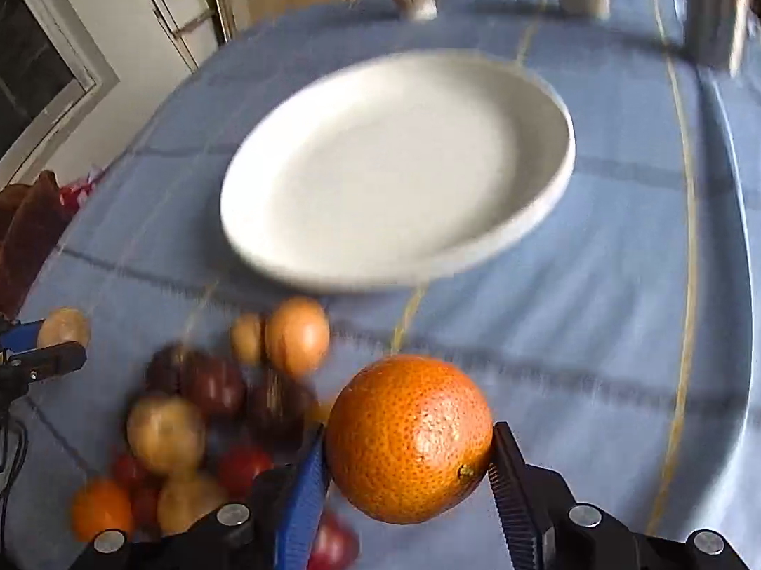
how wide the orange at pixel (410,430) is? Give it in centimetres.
The real width of the orange at pixel (410,430) is roughly 4.2 cm.

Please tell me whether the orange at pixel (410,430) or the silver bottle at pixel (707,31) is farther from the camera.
When the orange at pixel (410,430) and the silver bottle at pixel (707,31) are compared by camera distance, the farther is the silver bottle.

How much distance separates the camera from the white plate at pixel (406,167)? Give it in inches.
The range from the camera to the white plate at pixel (406,167) is 11.8 in.

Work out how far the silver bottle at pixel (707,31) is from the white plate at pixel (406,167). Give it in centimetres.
The actual distance between the silver bottle at pixel (707,31) and the white plate at pixel (406,167) is close to 35.7 cm.

